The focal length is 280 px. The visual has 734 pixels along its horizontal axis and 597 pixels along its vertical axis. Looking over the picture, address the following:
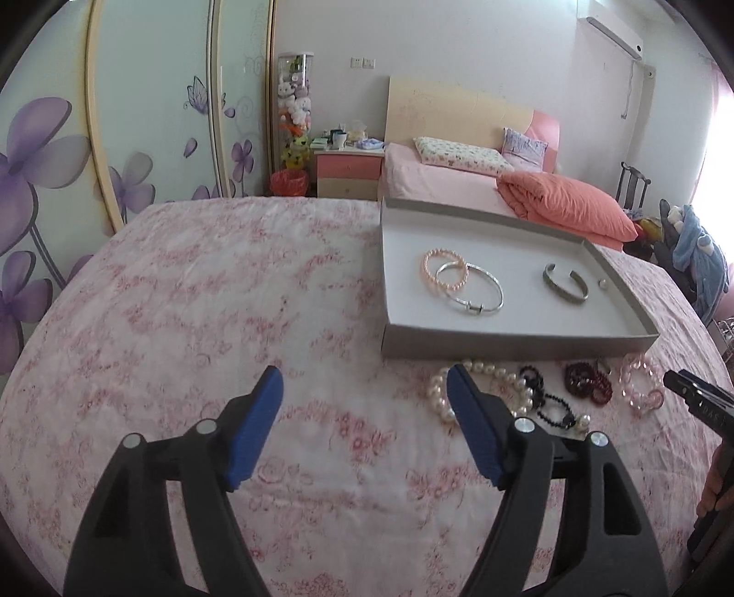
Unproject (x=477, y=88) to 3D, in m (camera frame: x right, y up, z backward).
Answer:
(0.863, 1.629, -1.596)

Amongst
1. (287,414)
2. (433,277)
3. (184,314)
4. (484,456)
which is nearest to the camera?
(484,456)

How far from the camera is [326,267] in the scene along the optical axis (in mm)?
272

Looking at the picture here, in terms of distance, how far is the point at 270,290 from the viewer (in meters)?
0.243

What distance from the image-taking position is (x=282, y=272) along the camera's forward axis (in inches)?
10.30

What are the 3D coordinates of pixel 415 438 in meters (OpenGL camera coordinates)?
(0.030, -0.085, -0.156)

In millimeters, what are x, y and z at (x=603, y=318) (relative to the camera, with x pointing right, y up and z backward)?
(283, -23, -248)

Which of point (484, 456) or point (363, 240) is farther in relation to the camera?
point (363, 240)

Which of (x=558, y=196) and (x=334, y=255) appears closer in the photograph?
(x=334, y=255)

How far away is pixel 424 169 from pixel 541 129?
4.273 feet

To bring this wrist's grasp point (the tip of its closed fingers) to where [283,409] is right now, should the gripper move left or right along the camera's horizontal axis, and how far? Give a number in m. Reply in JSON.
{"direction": "left", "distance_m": 0.052}

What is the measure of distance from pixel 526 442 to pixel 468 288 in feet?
0.702

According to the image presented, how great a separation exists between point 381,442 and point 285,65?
7.152 feet

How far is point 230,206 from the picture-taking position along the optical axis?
370mm

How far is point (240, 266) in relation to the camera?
265 mm

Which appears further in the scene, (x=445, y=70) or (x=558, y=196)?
(x=445, y=70)

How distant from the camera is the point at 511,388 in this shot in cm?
18.4

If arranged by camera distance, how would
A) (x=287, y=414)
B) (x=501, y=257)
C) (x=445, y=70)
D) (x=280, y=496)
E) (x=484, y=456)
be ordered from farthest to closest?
(x=445, y=70) > (x=501, y=257) > (x=287, y=414) > (x=280, y=496) > (x=484, y=456)

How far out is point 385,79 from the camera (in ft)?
5.270

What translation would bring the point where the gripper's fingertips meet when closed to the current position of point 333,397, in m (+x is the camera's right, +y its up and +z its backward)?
(-0.020, -0.028, -0.043)

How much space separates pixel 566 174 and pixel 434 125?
142.6 centimetres

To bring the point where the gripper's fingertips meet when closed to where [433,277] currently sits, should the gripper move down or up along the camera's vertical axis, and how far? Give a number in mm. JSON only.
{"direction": "up", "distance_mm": 57}

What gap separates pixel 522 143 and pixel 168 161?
2.279 m

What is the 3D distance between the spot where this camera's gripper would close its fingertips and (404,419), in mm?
58

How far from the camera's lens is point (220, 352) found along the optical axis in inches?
7.42

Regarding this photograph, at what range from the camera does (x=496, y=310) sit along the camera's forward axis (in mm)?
244

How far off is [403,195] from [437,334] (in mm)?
1157
